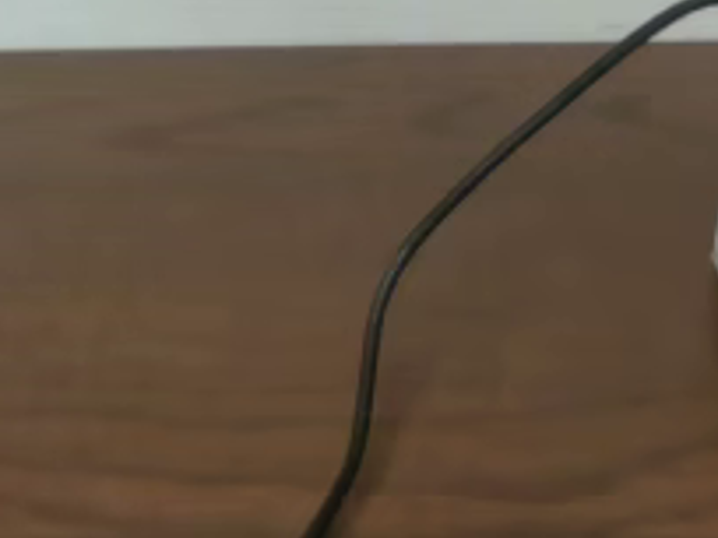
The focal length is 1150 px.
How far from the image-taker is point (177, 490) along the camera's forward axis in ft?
1.118

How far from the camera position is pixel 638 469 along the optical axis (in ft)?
1.111

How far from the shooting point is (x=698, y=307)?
1.327ft

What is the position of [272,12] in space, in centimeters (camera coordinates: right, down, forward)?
(-4.5, -13.7, 60.4)

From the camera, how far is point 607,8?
0.596 meters

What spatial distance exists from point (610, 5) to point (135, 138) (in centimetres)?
25.7

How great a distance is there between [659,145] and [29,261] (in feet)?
0.897

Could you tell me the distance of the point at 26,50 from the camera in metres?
0.621

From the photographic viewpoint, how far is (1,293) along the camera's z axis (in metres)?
0.430

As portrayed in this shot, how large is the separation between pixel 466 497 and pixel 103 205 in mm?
224

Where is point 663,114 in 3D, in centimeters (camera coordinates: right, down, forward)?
(14.4, -7.3, 53.1)

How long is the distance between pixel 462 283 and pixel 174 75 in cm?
23.8

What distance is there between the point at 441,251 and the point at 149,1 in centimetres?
25.3

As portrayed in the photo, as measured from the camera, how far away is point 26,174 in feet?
1.669

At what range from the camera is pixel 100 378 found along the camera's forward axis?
1.270 feet

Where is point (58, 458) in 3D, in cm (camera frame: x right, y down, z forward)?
(-9.2, 5.8, 35.5)

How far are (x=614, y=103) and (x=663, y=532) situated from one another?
27.5 centimetres

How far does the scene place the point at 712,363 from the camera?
0.378 metres
